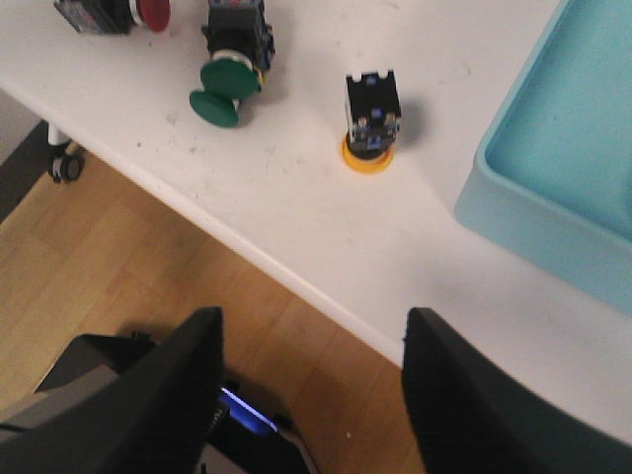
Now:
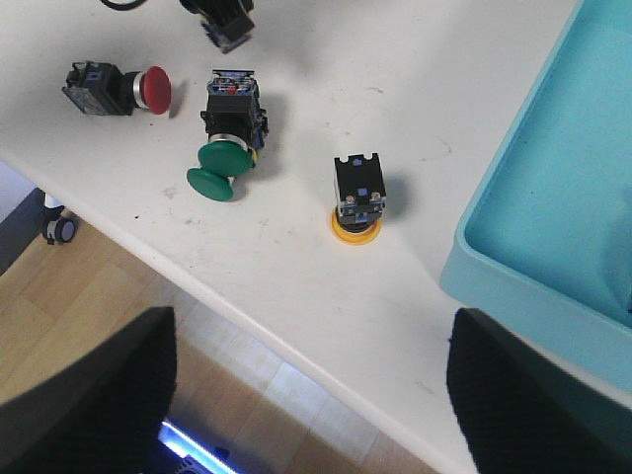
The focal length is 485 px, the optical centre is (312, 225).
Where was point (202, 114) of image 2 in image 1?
[204, 29]
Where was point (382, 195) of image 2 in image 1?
[397, 116]
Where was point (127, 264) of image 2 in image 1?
[135, 203]
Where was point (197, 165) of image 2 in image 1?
[200, 87]
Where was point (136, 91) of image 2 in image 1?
[133, 6]
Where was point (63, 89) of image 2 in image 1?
[55, 5]
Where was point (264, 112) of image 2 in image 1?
[270, 29]
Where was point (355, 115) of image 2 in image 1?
[369, 34]
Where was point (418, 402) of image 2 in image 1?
hidden
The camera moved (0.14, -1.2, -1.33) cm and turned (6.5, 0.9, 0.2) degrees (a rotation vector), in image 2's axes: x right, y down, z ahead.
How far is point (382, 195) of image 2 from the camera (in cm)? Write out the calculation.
In image 1: (397, 116)
Lens distortion: small
Corrected for the turn = (397, 116) rotated by (-6.5, -0.9, -0.2) degrees = (387, 173)
Disparity in y = 173 - 195 = -22 px
Pixels from centre = 173 - 225 = -52 px
Depth = (focal length * move down - pixels from centre * move ahead) / disparity = (485 * (-1.2) - (-52) * (-1.33)) / (-22) = (-582 - 69.16) / (-22) = -651.16 / (-22) = 29.6 cm
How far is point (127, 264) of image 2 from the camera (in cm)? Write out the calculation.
In image 1: (135, 203)
Lens distortion: small
Corrected for the turn = (135, 203) rotated by (-6.5, -0.9, -0.2) degrees = (126, 259)
Disparity in y = 259 - 264 = -5 px, too small to triangulate
Depth ~ 113.6 cm
